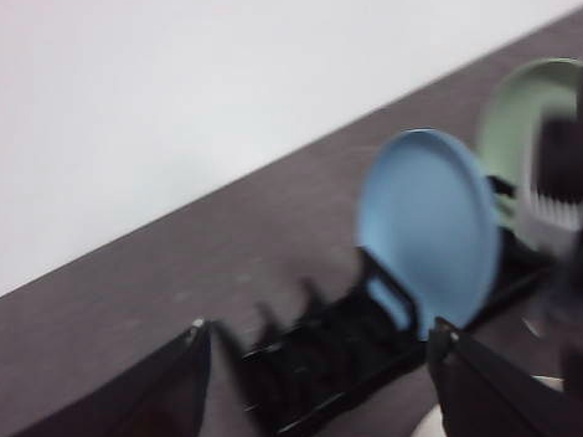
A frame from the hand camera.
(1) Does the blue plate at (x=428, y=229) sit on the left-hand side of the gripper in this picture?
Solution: No.
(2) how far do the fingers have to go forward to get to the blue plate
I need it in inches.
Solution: 15.7 in.
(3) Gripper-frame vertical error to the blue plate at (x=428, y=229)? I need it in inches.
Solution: Down by 4.9 in.
